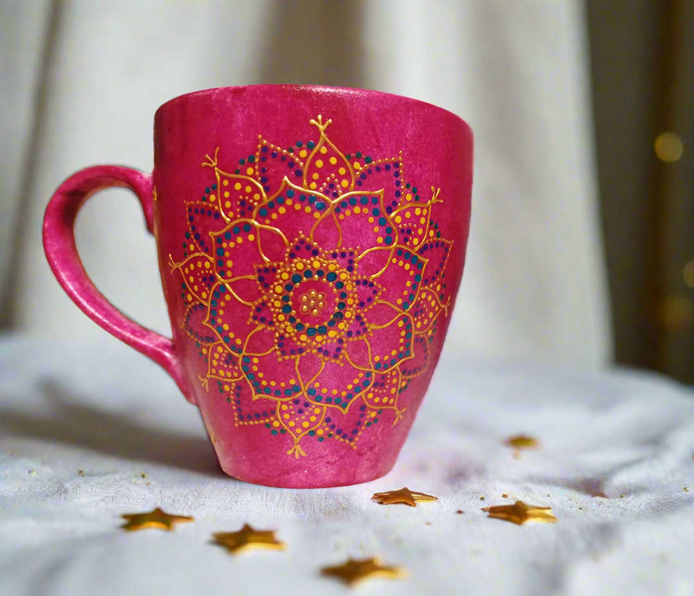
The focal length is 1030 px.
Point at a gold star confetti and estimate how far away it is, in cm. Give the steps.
Position in the image: (363, 571)
Endpoints: (321, 571), (405, 570)
Size in pixels = √((405 - 321)² + (571 - 570)²) = 84 px
Physical size ≈ 1.9 cm
Distance from the camera = focal length · physical size / size in pixels = 1030 · 1.9 / 84 = 23.3 cm
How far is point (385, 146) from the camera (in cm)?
27.4
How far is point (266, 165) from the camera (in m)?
0.27
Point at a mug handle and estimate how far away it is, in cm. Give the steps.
Position in the image: (76, 270)
Endpoints: (70, 176), (191, 401)
Size in pixels = √((191 - 70)² + (401 - 176)²) = 255 px
Physical size ≈ 7.5 cm
Distance from the camera = focal length · physical size / size in pixels = 1030 · 7.5 / 255 = 30.3 cm
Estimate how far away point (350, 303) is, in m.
0.28
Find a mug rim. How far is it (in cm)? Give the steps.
Position in the image: (307, 88)
Endpoints: (160, 105), (471, 128)
Size in pixels = √((471 - 160)² + (128 - 105)²) = 312 px
Physical size ≈ 8.2 cm
Distance from the camera = focal length · physical size / size in pixels = 1030 · 8.2 / 312 = 27.1 cm
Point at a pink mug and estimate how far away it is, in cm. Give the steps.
Position in the image: (293, 269)
Endpoints: (269, 85), (321, 484)
Size in pixels = √((321 - 269)² + (484 - 85)²) = 402 px
Physical size ≈ 11.0 cm
Distance from the camera = focal length · physical size / size in pixels = 1030 · 11.0 / 402 = 28.2 cm
